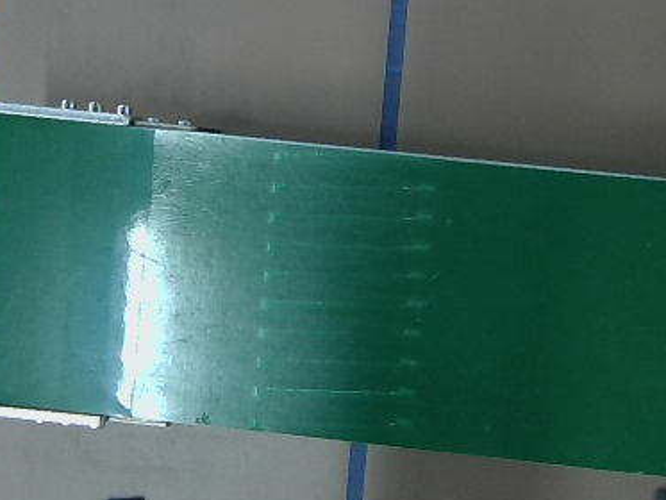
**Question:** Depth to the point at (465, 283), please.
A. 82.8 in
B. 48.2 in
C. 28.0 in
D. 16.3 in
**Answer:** D

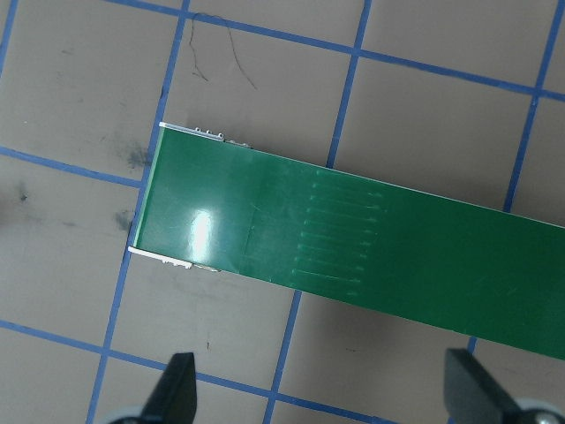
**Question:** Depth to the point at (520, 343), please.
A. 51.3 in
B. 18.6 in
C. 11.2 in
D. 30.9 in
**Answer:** B

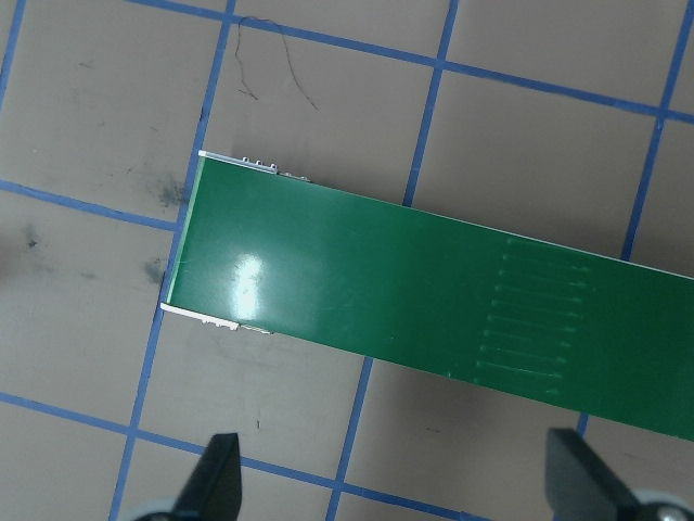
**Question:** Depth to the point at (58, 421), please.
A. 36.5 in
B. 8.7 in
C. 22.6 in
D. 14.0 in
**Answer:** C

